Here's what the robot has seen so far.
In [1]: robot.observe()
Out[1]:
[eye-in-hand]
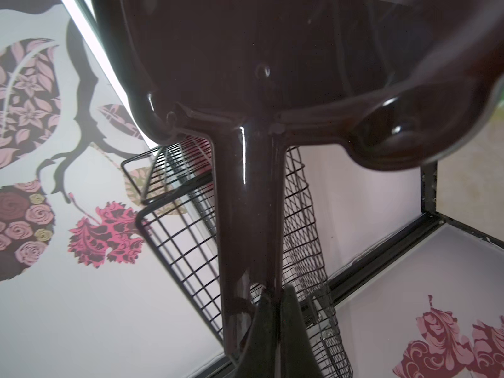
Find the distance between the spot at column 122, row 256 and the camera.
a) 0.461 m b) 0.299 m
b
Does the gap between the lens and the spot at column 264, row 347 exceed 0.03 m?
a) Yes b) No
a
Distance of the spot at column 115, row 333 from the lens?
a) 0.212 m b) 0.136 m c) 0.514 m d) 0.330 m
d
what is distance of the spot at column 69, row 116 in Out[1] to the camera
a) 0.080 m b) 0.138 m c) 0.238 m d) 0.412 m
c
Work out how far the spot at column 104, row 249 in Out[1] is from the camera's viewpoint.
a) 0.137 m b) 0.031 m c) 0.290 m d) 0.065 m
c
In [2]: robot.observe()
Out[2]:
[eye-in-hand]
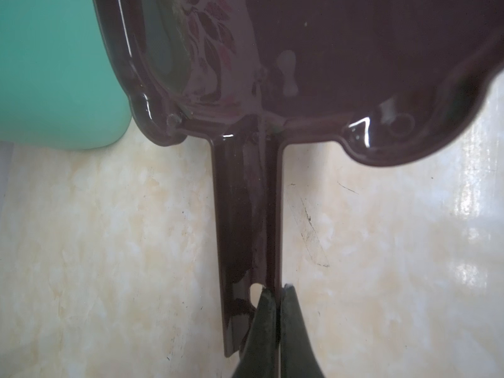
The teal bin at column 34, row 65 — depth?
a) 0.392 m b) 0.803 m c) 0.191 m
c
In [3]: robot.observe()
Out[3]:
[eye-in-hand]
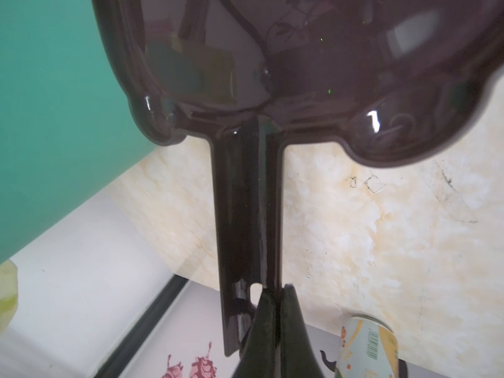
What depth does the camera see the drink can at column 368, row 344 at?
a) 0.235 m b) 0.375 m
a
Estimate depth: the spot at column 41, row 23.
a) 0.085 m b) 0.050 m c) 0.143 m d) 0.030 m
c
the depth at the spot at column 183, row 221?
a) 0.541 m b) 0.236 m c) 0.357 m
c
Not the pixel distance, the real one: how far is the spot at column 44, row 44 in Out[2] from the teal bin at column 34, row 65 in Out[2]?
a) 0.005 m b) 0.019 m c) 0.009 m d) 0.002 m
b
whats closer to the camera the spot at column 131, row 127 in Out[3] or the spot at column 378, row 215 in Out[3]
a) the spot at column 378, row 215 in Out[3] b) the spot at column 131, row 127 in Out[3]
a
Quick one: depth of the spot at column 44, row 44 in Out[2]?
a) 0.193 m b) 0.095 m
a
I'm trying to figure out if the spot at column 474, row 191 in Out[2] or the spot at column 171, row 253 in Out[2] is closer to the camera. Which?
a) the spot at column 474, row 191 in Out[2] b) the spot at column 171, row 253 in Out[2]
a
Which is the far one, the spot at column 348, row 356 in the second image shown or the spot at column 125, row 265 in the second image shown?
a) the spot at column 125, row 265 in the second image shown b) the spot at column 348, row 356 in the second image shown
a
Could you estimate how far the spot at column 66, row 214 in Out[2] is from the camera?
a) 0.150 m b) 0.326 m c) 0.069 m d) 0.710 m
b
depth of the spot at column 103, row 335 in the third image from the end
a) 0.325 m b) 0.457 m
a
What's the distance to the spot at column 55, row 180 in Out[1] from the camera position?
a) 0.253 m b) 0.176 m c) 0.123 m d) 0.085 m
a
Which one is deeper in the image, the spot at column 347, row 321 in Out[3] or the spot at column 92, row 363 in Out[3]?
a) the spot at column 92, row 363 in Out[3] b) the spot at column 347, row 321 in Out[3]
a
